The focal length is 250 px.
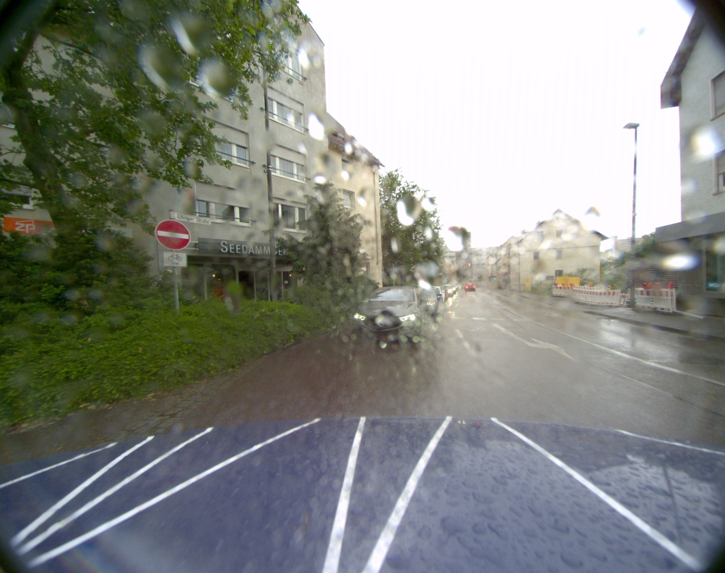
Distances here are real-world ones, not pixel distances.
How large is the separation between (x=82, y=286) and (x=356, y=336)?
558 centimetres

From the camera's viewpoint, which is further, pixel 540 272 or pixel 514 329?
pixel 540 272

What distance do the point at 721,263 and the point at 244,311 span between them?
648 inches

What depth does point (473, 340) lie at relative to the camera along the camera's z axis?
7.61m

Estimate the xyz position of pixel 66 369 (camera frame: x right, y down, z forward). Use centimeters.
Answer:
(-413, 111, 354)

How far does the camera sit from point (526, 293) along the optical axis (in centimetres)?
3240

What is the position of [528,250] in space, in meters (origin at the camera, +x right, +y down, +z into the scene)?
(24.49, -5.77, 37.79)

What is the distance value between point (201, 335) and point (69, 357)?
166 cm

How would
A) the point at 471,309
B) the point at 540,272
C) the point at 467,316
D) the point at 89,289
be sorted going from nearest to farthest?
1. the point at 89,289
2. the point at 467,316
3. the point at 471,309
4. the point at 540,272

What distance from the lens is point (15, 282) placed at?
13.6ft

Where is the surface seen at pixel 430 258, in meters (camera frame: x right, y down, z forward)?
(8.84, -4.03, 33.59)

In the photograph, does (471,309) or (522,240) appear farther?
(522,240)

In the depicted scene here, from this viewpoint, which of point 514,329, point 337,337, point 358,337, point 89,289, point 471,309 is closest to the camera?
point 89,289

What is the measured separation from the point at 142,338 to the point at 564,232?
4618cm

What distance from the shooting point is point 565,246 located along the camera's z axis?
3607 cm

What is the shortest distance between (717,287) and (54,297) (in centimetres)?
1868

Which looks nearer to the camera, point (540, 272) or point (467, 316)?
point (467, 316)

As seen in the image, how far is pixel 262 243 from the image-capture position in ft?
38.6

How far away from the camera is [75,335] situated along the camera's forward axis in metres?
4.00

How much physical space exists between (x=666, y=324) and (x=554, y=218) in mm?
33814

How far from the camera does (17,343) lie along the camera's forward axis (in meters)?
3.60

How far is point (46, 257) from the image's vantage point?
14.5ft

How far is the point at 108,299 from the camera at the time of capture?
4.60 metres
